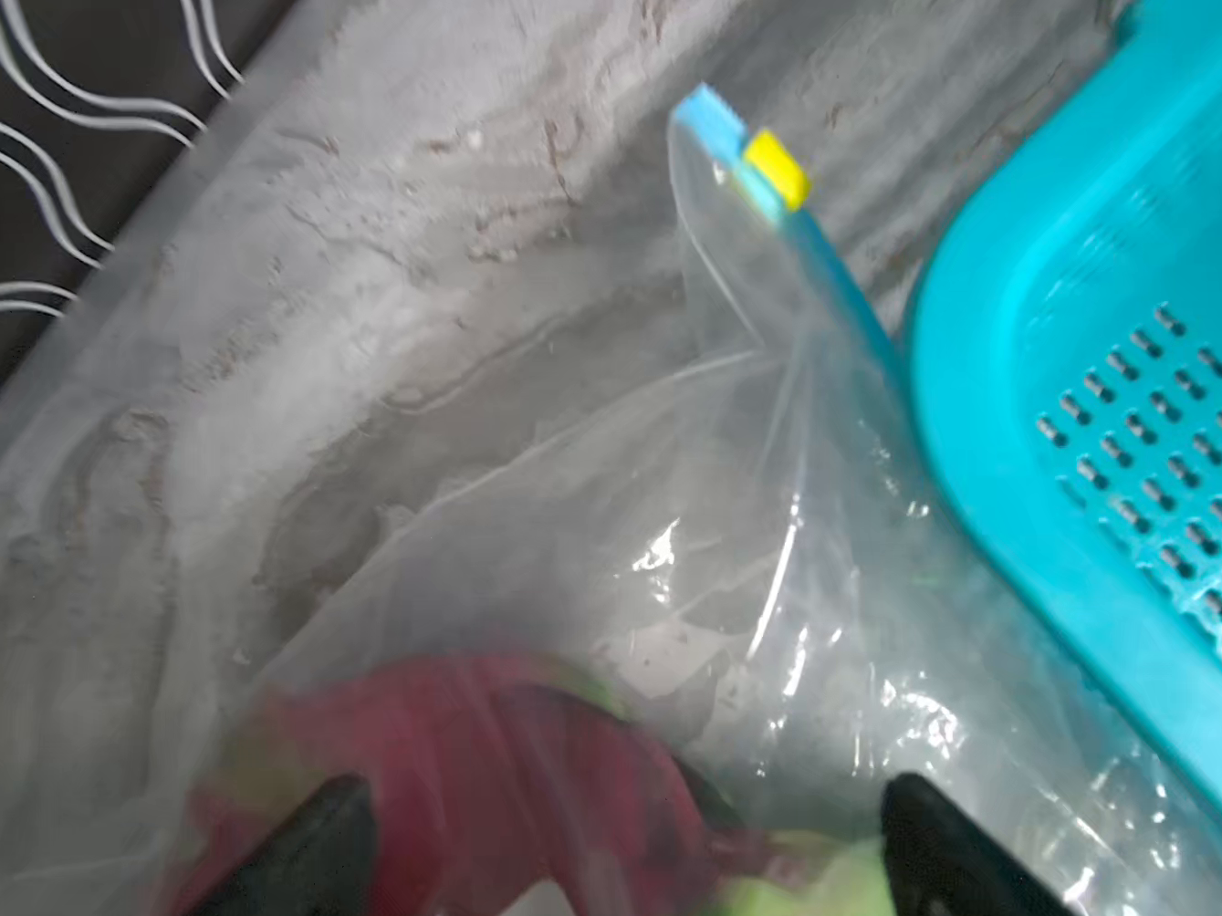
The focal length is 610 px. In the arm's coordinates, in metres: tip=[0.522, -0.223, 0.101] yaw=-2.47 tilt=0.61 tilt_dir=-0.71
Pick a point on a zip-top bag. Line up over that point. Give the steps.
Zip-top bag: at (716, 538)
Going straight down, the gripper lands at: (674, 690)
Error right in the picture ~ 0.014 m
Error up in the picture ~ 0.043 m
Picture right, in the arm's axes = (cos(yaw), sin(yaw)) = (cos(-2.47), sin(-2.47)) = (-0.783, -0.622)
Picture up, in the arm's axes = (-sin(yaw), cos(yaw)) = (0.622, -0.783)
Move = error right * picture right + error up * picture up = 0.014 * (-0.783, -0.622) + 0.043 * (0.622, -0.783) = (0.016, -0.042) m
New position = tip + move = (0.522, -0.223) + (0.016, -0.042) = (0.538, -0.265) m
Distance to move = sqrt(0.016**2 + (-0.042)**2) = 0.045 m
Lined up already (within 0.02 m)? 0.045 >= 0.02, so no
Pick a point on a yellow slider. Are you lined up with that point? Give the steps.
Yellow slider: at (775, 166)
Going straight down, the gripper lands at: (674, 690)
Error right in the picture ~ 0.025 m
Error up in the picture ~ 0.103 m
Picture right, in the arm's axes = (cos(yaw), sin(yaw)) = (cos(-2.47), sin(-2.47)) = (-0.783, -0.622)
Picture up, in the arm's axes = (-sin(yaw), cos(yaw)) = (0.622, -0.783)
Move = error right * picture right + error up * picture up = 0.025 * (-0.783, -0.622) + 0.103 * (0.622, -0.783) = (0.044, -0.096) m
New position = tip + move = (0.522, -0.223) + (0.044, -0.096) = (0.566, -0.319) m
Distance to move = sqrt(0.044**2 + (-0.096)**2) = 0.106 m
Lined up (within 0.02 m)? 0.106 >= 0.02, so no
